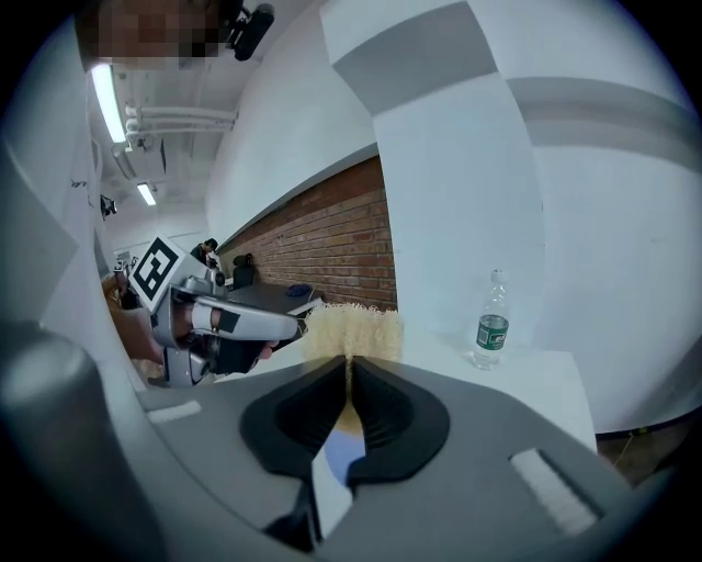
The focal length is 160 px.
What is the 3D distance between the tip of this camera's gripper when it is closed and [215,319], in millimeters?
123

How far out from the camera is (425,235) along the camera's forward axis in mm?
430

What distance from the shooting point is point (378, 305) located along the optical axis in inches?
33.38

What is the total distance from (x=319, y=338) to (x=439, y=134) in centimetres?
53.1

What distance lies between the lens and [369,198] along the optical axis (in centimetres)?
73.4

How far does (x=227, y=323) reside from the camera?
0.131 m

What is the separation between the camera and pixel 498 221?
0.296 metres

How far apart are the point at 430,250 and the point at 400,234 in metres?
0.103

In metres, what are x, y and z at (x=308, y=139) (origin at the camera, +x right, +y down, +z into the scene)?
(-0.207, -0.694, 0.697)

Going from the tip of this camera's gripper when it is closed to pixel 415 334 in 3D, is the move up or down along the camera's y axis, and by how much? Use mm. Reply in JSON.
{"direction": "down", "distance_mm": 133}

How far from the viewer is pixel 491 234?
0.314 meters

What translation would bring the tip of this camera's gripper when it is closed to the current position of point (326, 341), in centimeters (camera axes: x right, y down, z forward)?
(-1.0, -0.3, 1.2)

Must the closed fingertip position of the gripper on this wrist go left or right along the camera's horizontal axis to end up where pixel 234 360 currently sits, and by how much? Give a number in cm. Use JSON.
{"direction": "left", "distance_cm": 12.9}

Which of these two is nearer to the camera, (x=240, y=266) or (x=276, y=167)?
(x=276, y=167)

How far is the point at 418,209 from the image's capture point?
0.424m

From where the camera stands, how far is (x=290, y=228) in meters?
1.242

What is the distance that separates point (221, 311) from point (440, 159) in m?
0.534

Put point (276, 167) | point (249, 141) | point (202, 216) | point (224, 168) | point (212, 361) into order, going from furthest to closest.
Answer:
1. point (202, 216)
2. point (224, 168)
3. point (249, 141)
4. point (276, 167)
5. point (212, 361)

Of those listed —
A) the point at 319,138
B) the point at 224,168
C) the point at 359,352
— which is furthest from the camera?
the point at 224,168

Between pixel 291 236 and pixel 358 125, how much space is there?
0.935 metres

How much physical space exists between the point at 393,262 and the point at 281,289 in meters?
1.065

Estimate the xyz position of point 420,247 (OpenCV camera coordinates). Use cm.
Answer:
(20.4, -7.9, 44.7)

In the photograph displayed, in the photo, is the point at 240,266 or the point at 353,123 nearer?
the point at 353,123

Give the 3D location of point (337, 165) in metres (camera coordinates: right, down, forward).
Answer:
(-0.054, -0.498, 0.667)

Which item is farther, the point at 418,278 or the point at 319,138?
the point at 319,138

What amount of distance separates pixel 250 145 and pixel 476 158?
5.671ft

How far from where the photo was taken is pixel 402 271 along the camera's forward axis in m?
0.505
